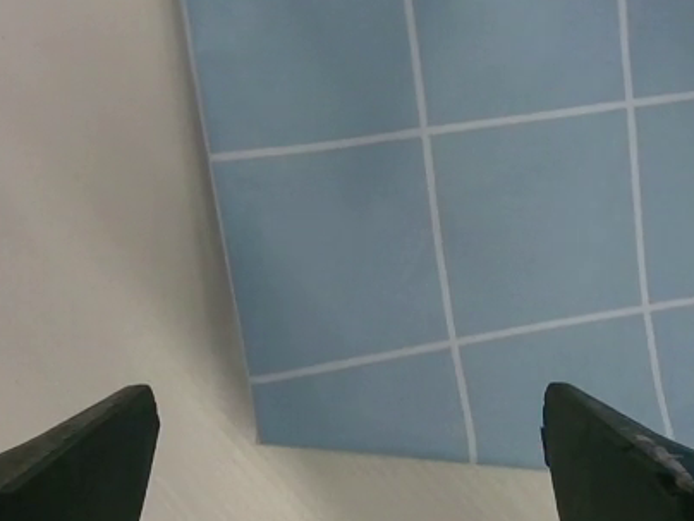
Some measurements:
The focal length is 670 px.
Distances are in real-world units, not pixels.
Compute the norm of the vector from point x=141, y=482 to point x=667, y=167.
Roughly 0.233 m in a straight line.
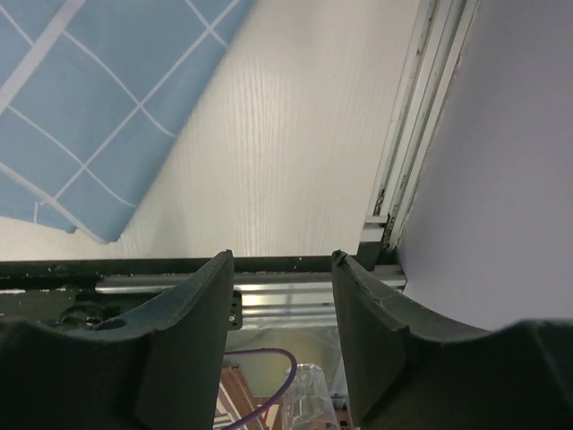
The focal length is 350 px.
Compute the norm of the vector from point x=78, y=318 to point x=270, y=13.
Roughly 0.401 m in a straight line.
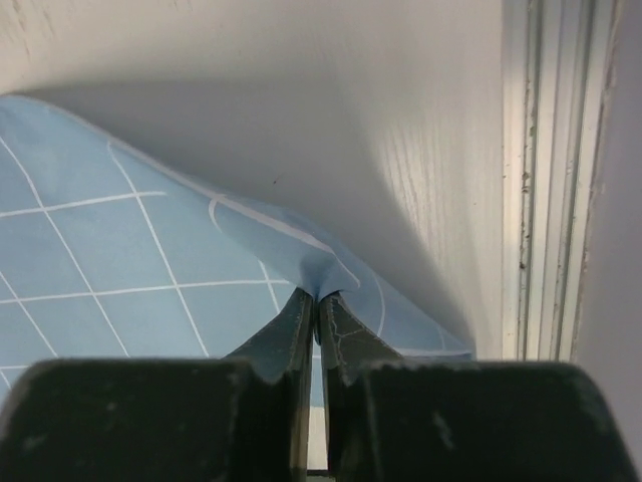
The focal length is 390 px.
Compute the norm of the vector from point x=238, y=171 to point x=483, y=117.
Roughly 0.159 m in a straight line.
